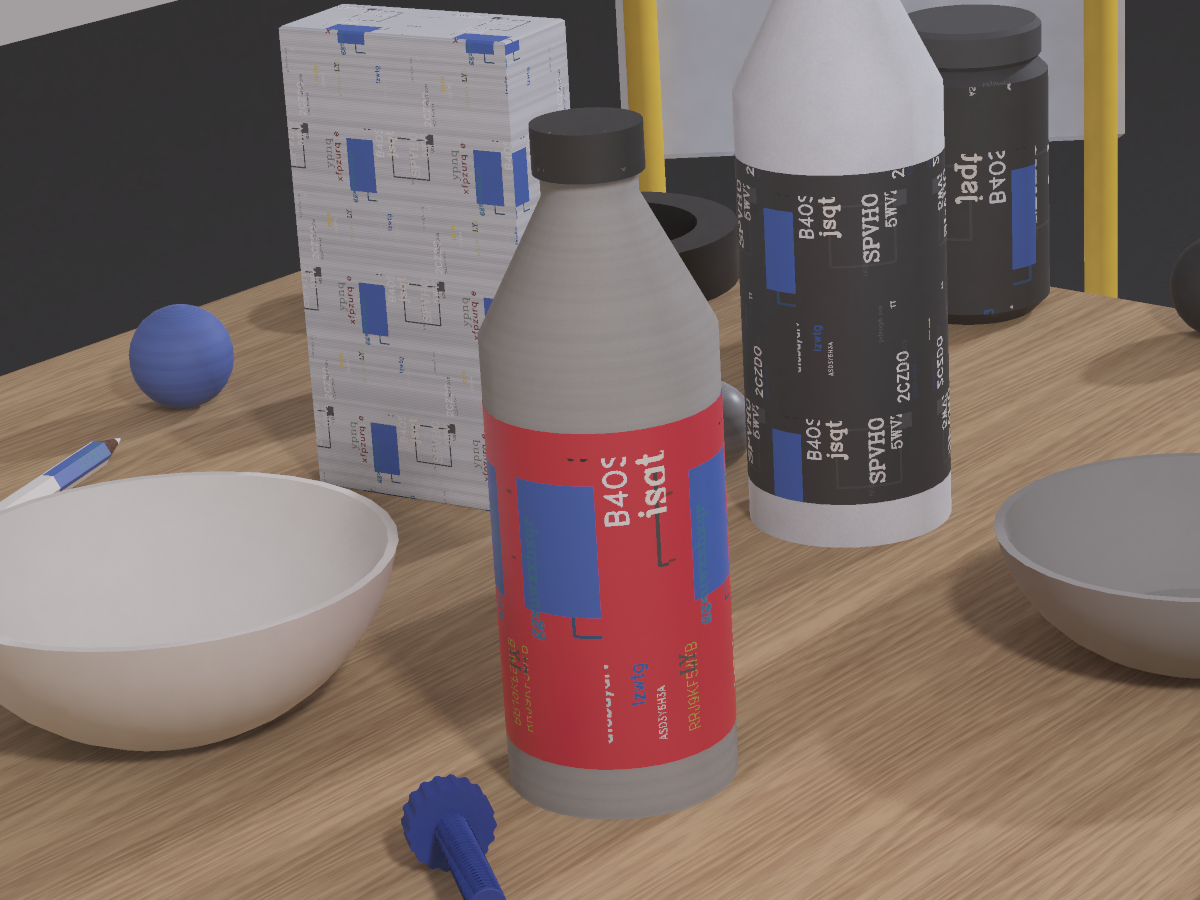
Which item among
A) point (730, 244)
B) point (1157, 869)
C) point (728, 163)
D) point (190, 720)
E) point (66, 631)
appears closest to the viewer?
point (1157, 869)

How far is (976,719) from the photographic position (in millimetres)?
898

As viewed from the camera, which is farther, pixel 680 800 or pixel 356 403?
pixel 356 403

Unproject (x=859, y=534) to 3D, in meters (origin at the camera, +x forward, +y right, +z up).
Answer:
(1.026, 0.085, -0.028)

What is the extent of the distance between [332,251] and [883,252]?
19.9 cm

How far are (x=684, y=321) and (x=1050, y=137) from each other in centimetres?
186.1

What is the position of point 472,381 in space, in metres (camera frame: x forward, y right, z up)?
(1.063, -0.043, 0.023)

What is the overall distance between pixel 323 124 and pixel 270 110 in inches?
184.90

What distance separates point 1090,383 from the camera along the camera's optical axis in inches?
46.03

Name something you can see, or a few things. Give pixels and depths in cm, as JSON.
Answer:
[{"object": "box", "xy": [410, 227], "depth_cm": 105.5}, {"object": "bowl", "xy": [180, 590], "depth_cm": 98.1}]

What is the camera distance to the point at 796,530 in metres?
1.03

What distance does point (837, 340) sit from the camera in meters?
1.00

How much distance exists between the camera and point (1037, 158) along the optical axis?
1227 mm

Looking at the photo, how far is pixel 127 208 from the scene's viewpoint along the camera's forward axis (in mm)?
5108

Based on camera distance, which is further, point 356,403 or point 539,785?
point 356,403

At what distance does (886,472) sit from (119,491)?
0.809 feet

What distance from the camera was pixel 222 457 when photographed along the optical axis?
3.759ft

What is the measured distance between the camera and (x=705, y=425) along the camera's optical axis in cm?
82.8
